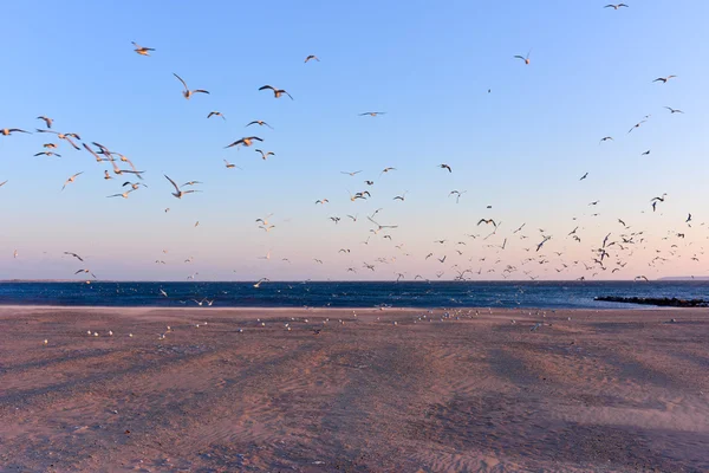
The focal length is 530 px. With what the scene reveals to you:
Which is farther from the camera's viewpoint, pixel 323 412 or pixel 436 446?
pixel 323 412

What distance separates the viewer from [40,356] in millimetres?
19406

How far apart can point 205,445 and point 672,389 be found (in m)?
12.9

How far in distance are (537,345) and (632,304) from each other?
181ft

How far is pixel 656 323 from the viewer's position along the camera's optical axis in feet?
113

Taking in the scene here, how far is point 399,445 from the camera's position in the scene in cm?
1032

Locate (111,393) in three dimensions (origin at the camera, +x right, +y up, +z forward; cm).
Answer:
(-646, -417, 1399)

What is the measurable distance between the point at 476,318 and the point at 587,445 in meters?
27.5

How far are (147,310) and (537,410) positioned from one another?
41.1 m

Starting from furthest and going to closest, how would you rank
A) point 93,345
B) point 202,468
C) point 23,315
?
point 23,315 > point 93,345 > point 202,468

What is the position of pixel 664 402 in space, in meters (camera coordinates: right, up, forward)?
(8.01, -4.29, 13.58)

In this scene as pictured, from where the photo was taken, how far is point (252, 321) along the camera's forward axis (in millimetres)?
35062

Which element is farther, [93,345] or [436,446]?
[93,345]

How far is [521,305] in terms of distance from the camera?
61094 mm

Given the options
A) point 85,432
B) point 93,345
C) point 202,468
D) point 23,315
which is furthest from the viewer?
point 23,315

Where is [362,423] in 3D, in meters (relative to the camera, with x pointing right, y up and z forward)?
(0.17, -4.14, 11.62)

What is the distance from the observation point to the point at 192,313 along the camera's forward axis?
137 ft

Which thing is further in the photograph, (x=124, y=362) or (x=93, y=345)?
(x=93, y=345)

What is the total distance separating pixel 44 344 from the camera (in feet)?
73.7

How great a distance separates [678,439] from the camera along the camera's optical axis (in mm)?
10680

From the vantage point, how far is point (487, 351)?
21.2m

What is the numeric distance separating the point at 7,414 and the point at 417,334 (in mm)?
19052

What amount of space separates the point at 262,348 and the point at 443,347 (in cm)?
760
